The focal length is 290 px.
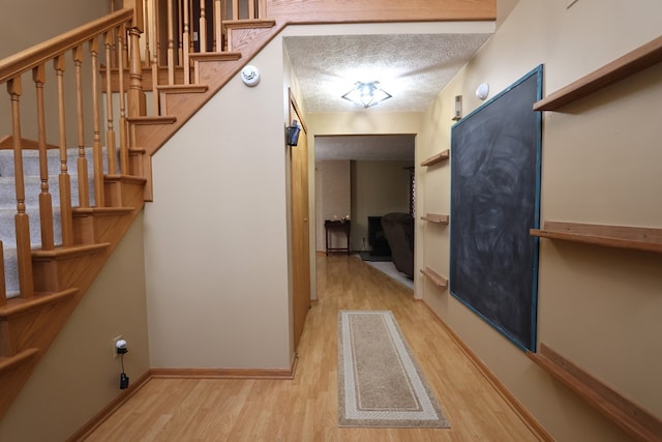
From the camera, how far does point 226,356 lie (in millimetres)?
1957

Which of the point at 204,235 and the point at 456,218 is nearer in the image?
the point at 204,235

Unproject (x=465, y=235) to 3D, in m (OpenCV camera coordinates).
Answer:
(1.04, 0.11, 2.24)

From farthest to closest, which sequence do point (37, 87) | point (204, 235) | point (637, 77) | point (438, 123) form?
point (438, 123) > point (204, 235) > point (37, 87) > point (637, 77)

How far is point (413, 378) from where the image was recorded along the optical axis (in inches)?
77.1

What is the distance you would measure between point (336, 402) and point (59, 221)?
1.79m

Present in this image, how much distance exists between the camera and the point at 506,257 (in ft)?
5.65

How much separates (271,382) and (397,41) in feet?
7.93

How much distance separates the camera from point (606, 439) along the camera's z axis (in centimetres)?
110

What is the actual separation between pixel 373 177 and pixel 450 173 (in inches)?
195

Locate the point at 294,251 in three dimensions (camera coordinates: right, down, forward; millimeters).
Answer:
(-279, 228, 2211)

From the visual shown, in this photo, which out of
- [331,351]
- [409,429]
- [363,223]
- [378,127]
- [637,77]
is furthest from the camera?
[363,223]

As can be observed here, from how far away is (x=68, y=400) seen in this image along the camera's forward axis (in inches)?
54.4

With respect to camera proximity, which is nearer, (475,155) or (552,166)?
(552,166)

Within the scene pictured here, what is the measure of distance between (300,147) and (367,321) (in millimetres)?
1817

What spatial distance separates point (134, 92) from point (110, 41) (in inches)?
11.3

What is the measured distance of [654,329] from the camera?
922 mm

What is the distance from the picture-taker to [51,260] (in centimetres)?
130

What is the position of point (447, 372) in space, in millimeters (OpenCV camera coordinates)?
(813, 1055, 2035)

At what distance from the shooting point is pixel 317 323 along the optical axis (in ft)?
9.46

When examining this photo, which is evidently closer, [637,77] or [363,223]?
[637,77]

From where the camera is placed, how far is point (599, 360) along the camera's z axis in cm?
111

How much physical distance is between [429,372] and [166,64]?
3377 millimetres
